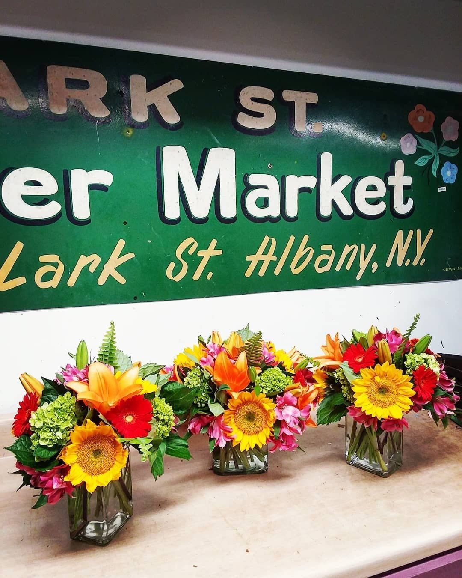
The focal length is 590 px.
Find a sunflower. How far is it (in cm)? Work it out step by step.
Pixel: (93, 456)
Opposite edges: (90, 492), (96, 425)
Size in the image = √((96 - 90)² + (492 - 425)²) = 67 px
Actual size ≈ 10.8 cm
Distance from the camera = focal length · actual size / size in the image = 590 · 10.8 / 67 = 95.1 cm
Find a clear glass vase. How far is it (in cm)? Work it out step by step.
Pixel: (100, 510)
Opposite edges: (72, 538), (130, 472)
Size in the image = √((130 - 72)² + (538 - 472)²) = 88 px
Actual size ≈ 15.6 cm
Distance from the camera = focal length · actual size / size in the image = 590 · 15.6 / 88 = 104.6 cm
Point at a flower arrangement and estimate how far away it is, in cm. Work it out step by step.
Pixel: (96, 431)
Opposite edges: (33, 507), (153, 363)
Size in the image = √((153 - 33)² + (507 - 363)²) = 187 px
Actual size ≈ 31.4 cm
Distance from the camera = focal length · actual size / size in the image = 590 · 31.4 / 187 = 99.1 cm
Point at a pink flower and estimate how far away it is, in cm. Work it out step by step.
Pixel: (50, 481)
Opposite edges: (16, 466), (72, 492)
Size in the image = √((72 - 16)² + (492 - 466)²) = 62 px
Actual size ≈ 10.0 cm
Distance from the camera = focal length · actual size / size in the image = 590 · 10.0 / 62 = 95.2 cm
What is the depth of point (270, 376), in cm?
116.0
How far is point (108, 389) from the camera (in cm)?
99.4
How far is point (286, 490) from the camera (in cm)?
119.4
